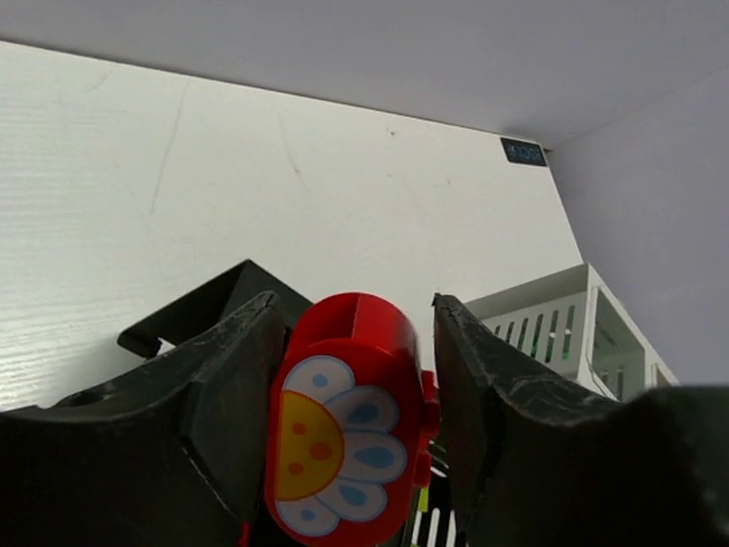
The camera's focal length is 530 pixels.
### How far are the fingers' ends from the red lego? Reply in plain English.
About 3.4 cm straight-line.

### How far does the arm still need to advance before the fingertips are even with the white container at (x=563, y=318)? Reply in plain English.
Estimated 11.7 cm.

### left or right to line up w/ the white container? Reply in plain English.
Right!

